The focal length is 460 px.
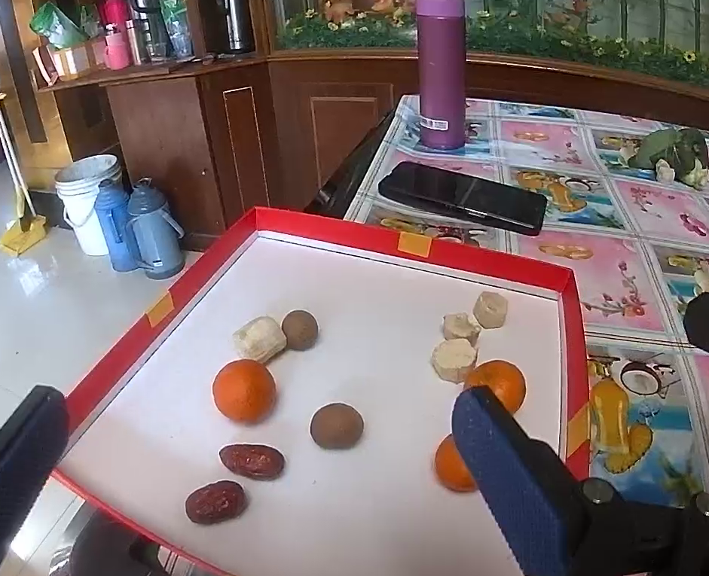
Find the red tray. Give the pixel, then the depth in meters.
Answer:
[417,243], 0.351 meters

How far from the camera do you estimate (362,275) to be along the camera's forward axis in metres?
0.353

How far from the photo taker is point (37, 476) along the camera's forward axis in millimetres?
74

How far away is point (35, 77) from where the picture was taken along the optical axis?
1.466 metres

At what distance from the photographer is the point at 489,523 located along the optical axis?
0.201 metres

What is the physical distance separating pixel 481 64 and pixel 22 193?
2.128 metres

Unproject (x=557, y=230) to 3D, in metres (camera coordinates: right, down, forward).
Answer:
(0.203, -0.053, 0.424)

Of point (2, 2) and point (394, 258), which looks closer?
point (394, 258)

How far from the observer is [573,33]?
1197 mm

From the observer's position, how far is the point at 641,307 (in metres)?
0.331

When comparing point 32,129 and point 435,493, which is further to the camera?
point 32,129

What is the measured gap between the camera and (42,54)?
1.402 meters

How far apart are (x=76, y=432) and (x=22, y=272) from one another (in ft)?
6.507

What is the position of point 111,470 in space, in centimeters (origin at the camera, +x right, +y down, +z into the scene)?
(-12.3, 10.0, 20.7)

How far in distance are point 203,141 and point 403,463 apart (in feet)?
4.863

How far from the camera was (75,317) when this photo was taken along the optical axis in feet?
4.814

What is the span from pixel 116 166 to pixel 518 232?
172.8 centimetres

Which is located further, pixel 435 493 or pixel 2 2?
pixel 2 2
